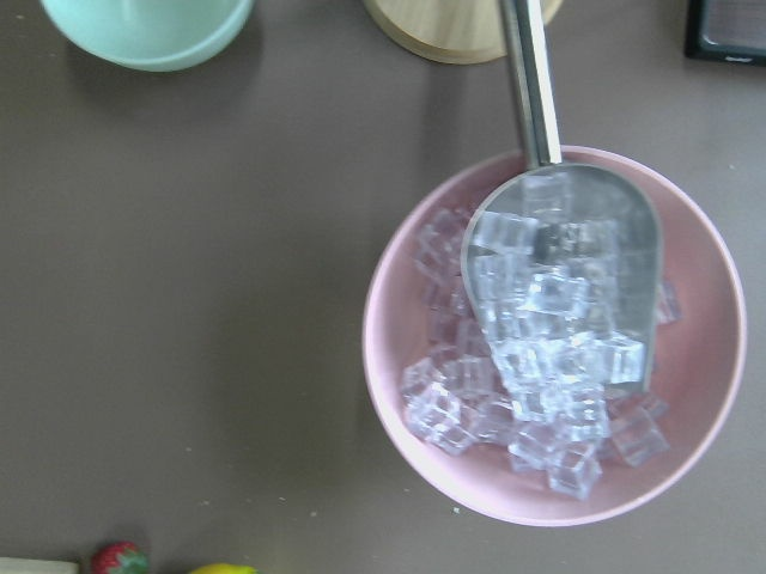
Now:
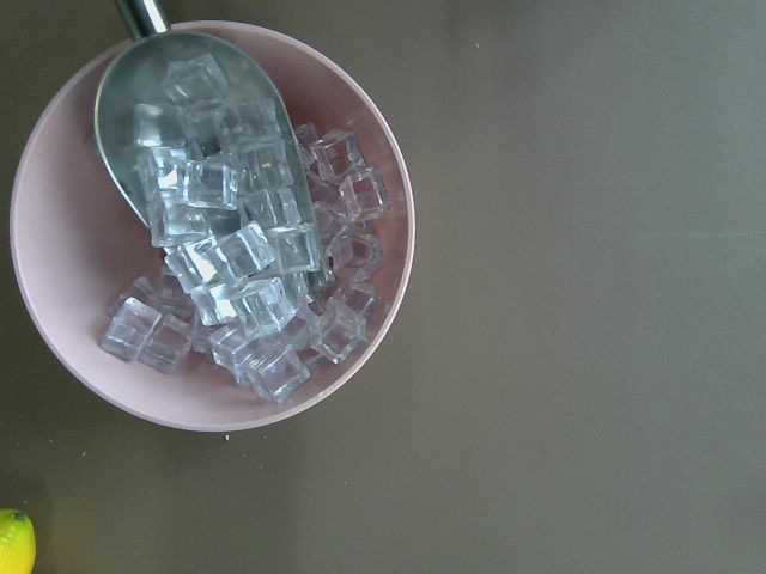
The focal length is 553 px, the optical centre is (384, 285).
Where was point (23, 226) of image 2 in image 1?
[370, 312]
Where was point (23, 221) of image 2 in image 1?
[371, 308]
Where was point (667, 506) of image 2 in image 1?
out of view
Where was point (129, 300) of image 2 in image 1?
[435, 385]
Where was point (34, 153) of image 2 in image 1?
[391, 246]
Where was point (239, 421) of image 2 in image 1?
[556, 517]
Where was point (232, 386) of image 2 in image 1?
[512, 473]
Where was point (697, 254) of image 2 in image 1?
out of view
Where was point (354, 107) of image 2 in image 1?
[681, 233]
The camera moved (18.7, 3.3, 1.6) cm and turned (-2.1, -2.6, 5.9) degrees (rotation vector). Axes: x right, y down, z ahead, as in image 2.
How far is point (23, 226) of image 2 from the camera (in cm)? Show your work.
Match in image 1: (370, 312)
Lens distortion: small
Corrected for the turn = (370, 312) rotated by (2.1, 2.6, -5.9) degrees = (397, 292)
Disparity in x = 397 - 23 = 374 px
Pixels from centre = 397 - 384 = 13 px
Depth = (focal length · move right - pixels from centre · move ahead) / disparity = (553 · 18.7 - 13 · 1.6) / 374 = (10341.1 - 20.8) / 374 = 10320.3 / 374 = 27.6 cm
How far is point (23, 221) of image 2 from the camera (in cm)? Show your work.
Match in image 1: (371, 308)
Lens distortion: small
Corrected for the turn = (371, 308) rotated by (2.1, 2.6, -5.9) degrees = (397, 288)
Disparity in x = 397 - 23 = 374 px
Pixels from centre = 397 - 384 = 13 px
Depth = (focal length · move right - pixels from centre · move ahead) / disparity = (553 · 18.7 - 13 · 1.6) / 374 = (10341.1 - 20.8) / 374 = 10320.3 / 374 = 27.6 cm
